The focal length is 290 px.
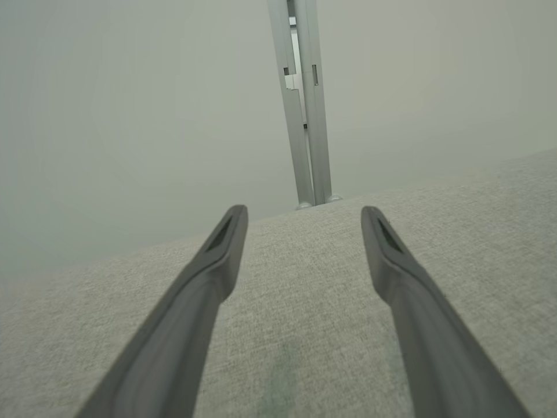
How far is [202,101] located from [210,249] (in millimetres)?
465

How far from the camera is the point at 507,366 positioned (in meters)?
0.11

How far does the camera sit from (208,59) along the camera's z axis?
46.7 cm

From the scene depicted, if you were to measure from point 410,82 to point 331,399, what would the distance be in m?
0.60

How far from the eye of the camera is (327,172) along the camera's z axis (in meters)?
0.59

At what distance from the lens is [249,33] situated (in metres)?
0.46

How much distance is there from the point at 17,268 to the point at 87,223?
163mm

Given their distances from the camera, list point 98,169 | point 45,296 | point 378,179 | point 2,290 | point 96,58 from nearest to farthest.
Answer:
point 45,296, point 2,290, point 96,58, point 98,169, point 378,179

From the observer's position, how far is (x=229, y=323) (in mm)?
158

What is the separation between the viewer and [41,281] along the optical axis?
0.25 meters

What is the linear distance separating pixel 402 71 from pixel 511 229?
457mm

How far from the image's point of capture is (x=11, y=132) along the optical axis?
17.86 inches

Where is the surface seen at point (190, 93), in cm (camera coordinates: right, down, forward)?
(-14.9, -19.6, 48.3)

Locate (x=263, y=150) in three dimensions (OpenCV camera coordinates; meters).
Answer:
(-0.029, -0.114, 0.546)

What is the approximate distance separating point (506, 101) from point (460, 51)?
0.19 metres

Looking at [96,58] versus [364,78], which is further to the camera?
[364,78]

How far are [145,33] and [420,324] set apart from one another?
0.53m

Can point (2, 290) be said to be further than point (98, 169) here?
No

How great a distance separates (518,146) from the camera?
2.186ft

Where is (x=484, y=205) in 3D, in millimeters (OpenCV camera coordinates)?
(176, -3, 232)

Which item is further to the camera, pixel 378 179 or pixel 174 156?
pixel 378 179

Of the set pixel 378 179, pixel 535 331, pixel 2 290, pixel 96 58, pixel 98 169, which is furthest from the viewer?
pixel 378 179

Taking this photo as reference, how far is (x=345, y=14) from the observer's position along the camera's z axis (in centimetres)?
47.8
